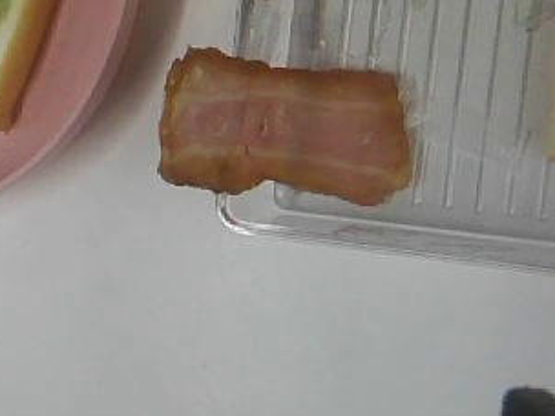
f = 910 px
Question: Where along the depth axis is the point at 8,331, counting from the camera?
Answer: It's 37.8 cm away.

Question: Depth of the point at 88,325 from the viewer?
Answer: 36.9 cm or so.

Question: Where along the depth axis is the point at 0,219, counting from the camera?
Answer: I'd say 37.9 cm.

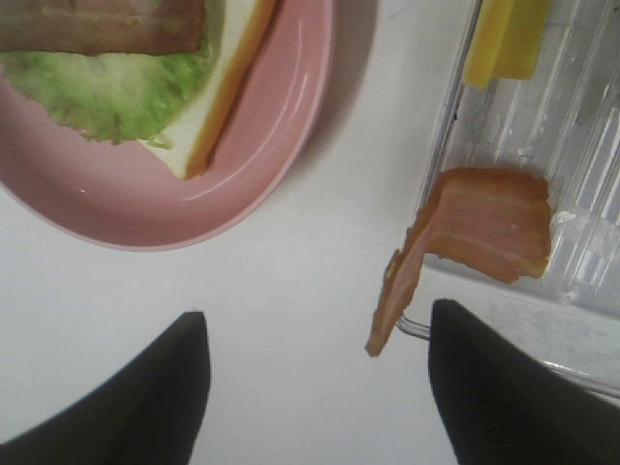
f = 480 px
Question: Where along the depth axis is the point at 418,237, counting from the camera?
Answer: It's 15.4 cm away.

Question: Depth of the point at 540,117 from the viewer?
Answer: 20.3 cm or so.

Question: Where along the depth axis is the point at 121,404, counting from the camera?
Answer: I'd say 7.8 cm.

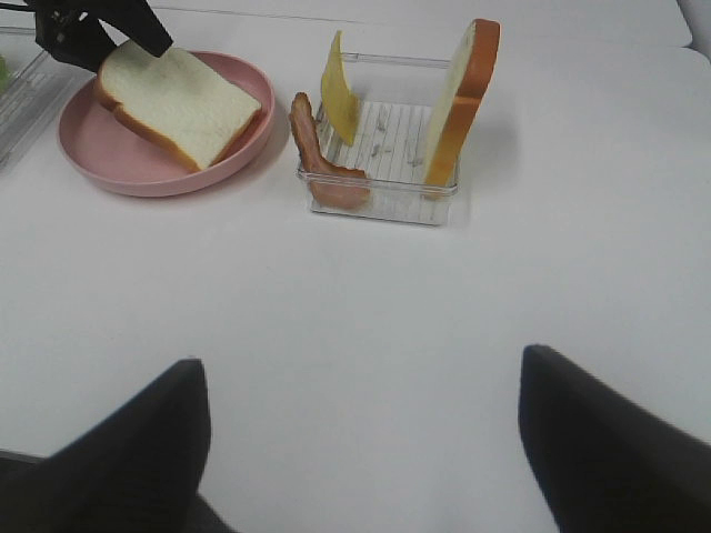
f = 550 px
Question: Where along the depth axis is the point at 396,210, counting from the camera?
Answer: It's 47.4 cm away.

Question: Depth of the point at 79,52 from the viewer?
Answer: 48.9 cm or so.

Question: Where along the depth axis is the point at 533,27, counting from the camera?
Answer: I'd say 68.7 cm.

